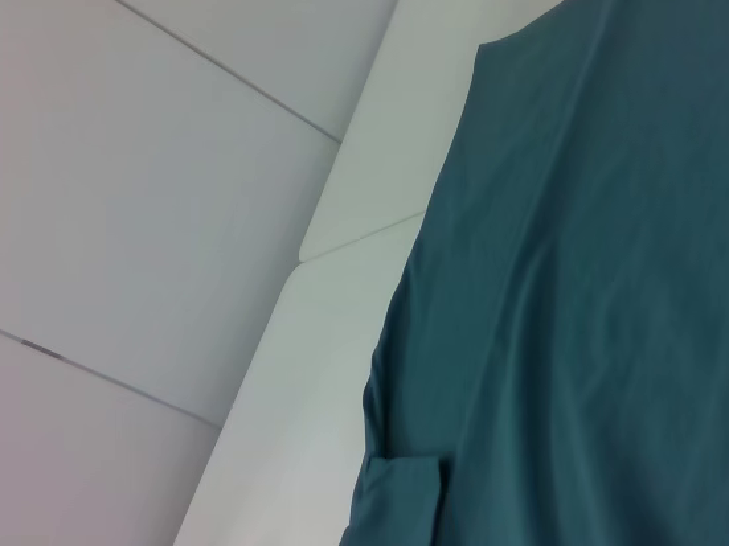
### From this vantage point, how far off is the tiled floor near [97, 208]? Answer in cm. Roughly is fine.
92 cm

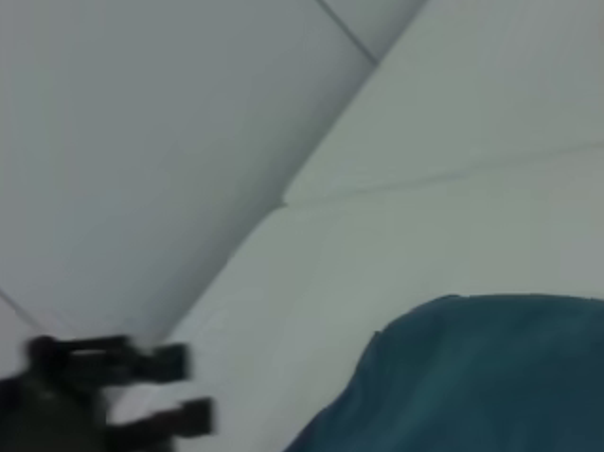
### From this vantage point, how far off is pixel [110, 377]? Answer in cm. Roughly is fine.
63 cm

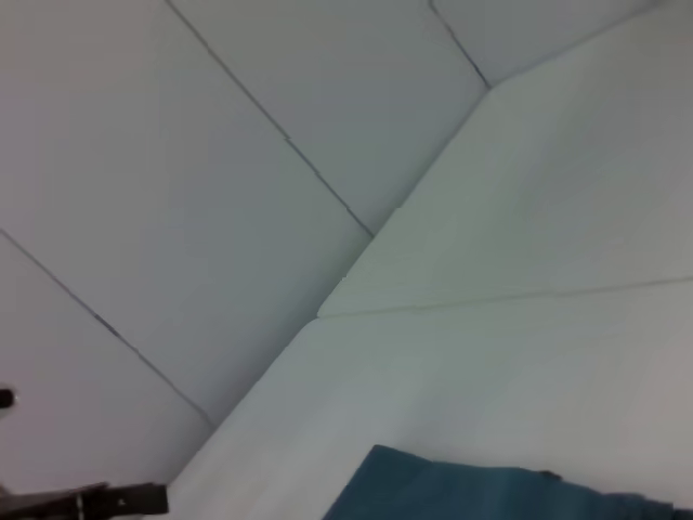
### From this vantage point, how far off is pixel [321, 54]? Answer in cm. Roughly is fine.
108 cm

